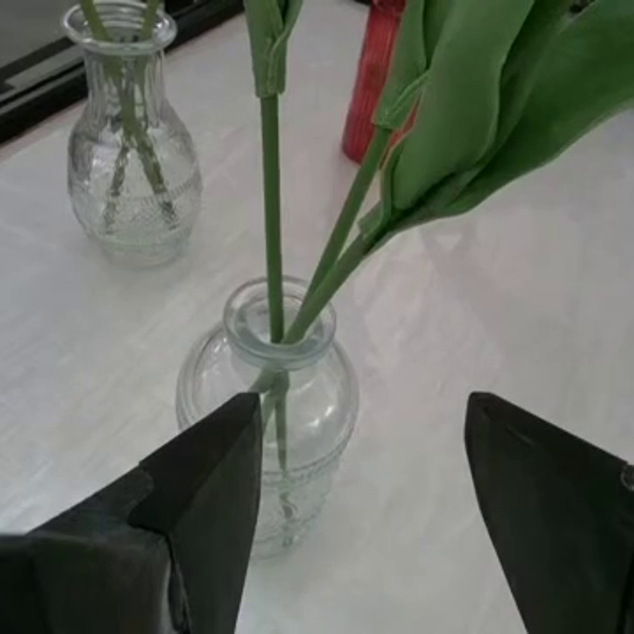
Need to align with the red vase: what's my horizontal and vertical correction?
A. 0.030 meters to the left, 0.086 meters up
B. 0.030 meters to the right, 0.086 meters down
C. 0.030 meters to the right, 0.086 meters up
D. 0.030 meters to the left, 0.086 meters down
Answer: C.
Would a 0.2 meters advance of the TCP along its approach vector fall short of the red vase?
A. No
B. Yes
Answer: B.
